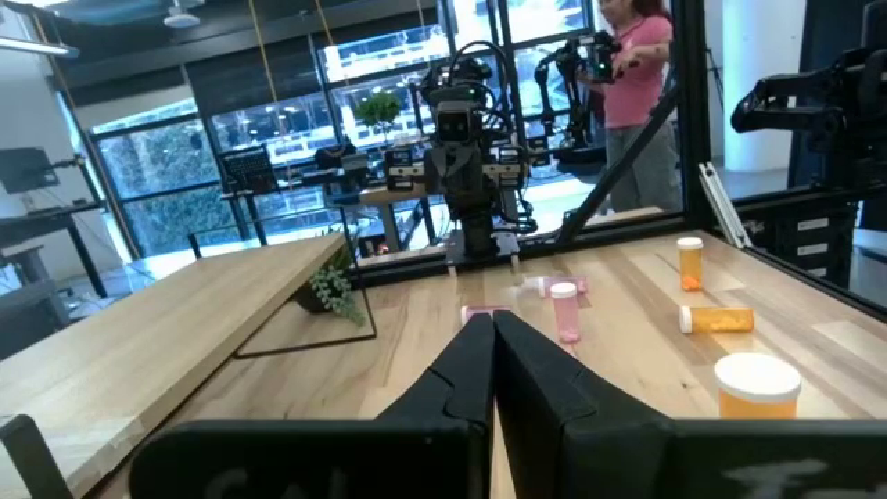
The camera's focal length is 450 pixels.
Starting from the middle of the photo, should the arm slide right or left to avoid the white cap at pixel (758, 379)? Left
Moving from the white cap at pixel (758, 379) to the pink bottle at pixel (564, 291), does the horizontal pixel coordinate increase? No
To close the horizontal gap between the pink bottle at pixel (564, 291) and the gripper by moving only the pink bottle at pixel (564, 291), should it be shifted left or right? Left
